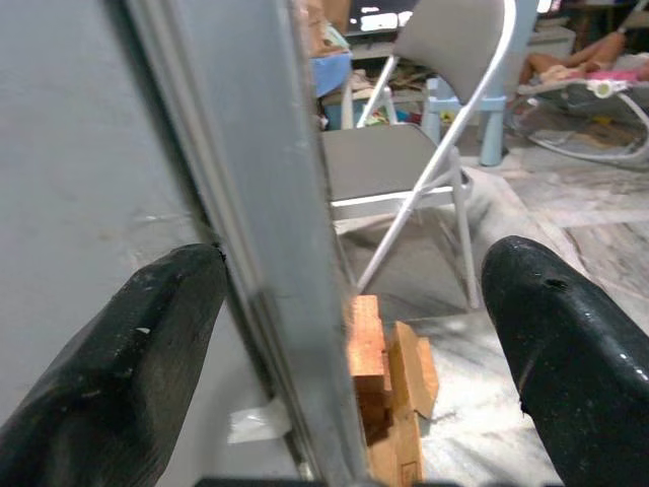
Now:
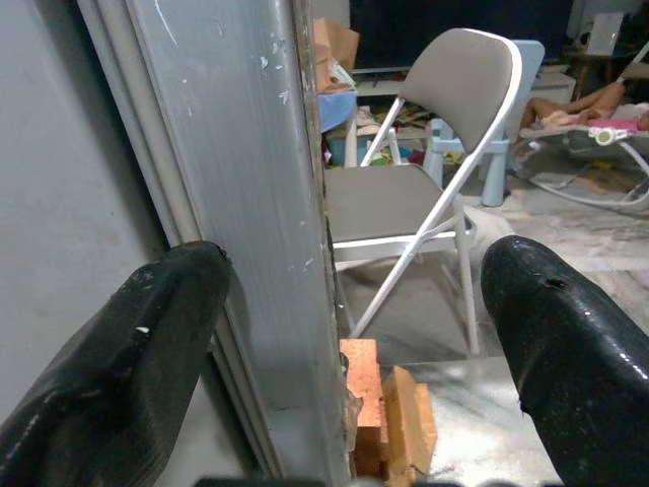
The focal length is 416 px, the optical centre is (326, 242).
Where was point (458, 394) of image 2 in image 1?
[459, 345]
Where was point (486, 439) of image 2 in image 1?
[485, 386]
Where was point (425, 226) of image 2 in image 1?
[421, 181]
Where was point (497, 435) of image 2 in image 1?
[496, 382]
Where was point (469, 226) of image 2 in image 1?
[465, 181]
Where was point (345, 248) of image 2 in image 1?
[344, 206]
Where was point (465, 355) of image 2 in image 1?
[465, 310]
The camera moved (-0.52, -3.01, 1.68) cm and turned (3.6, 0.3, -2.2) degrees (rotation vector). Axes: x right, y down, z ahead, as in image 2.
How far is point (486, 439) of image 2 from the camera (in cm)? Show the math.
In image 1: (485, 386)
Lens distortion: small
Corrected for the turn = (485, 386) rotated by (-3.6, -0.3, 2.2) degrees = (480, 422)
Parallax in y = 422 - 439 = -17 px
Pixels from centre = 422 - 242 = 180 px
Depth = (focal length * move down - pixels from centre * move ahead) / parallax = (416 * (-3.01) - 180 * 1.68) / (-17) = (-1252.16 - 302.4) / (-17) = -1554.56 / (-17) = 91.4 cm
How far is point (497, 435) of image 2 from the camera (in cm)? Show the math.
In image 1: (496, 382)
Lens distortion: small
Corrected for the turn = (496, 382) rotated by (-3.6, -0.3, 2.2) degrees = (491, 418)
Parallax in y = 418 - 435 = -17 px
Pixels from centre = 418 - 242 = 176 px
Depth = (focal length * move down - pixels from centre * move ahead) / parallax = (416 * (-3.01) - 176 * 1.68) / (-17) = (-1252.16 - 295.68) / (-17) = -1547.84 / (-17) = 91.0 cm
